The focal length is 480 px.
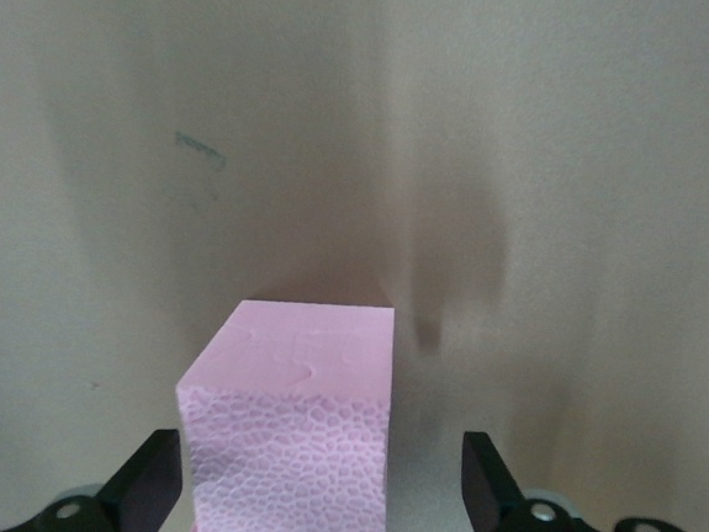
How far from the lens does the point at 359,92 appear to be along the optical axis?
15.9cm

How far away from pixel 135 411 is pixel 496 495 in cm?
16.6

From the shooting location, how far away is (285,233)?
0.178 meters

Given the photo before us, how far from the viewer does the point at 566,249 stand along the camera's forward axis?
0.168m

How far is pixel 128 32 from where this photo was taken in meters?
0.161

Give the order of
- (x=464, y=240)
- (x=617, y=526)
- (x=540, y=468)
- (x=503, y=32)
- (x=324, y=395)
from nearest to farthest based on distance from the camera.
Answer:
(x=617, y=526) < (x=324, y=395) < (x=503, y=32) < (x=464, y=240) < (x=540, y=468)

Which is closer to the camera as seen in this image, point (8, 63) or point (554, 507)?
point (554, 507)

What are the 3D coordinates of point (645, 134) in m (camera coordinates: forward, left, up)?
(0.154, -0.093, 0.042)

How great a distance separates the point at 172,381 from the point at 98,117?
0.109m

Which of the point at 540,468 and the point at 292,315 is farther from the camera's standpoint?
the point at 540,468

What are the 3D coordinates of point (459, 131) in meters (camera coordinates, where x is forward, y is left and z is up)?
(0.160, -0.035, 0.045)

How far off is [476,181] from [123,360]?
163 mm

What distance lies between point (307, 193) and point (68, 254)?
102mm

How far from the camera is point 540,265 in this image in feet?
0.561

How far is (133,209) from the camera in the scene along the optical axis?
181 mm

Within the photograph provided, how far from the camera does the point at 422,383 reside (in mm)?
192

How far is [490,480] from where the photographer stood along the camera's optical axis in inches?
4.70
